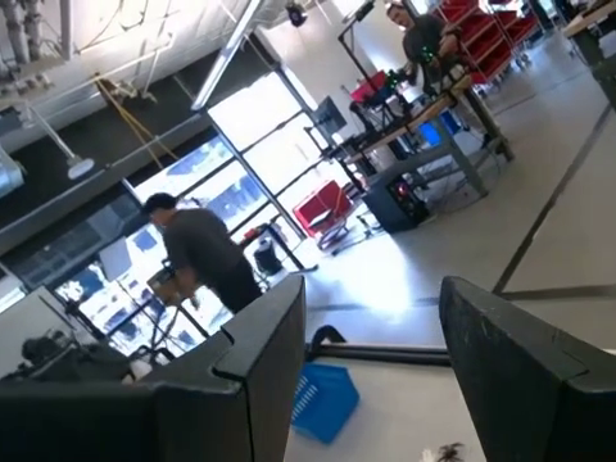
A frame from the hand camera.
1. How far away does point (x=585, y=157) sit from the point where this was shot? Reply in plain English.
It's about 9.0 feet away.
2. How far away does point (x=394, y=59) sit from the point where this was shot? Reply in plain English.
It's about 12.8 feet away.
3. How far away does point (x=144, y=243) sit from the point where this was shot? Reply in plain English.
It's about 14.3 feet away.
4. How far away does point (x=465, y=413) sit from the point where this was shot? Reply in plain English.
It's about 1.6 feet away.
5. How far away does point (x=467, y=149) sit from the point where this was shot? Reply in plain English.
It's about 12.0 feet away.
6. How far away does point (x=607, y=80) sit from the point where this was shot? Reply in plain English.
It's about 7.2 feet away.
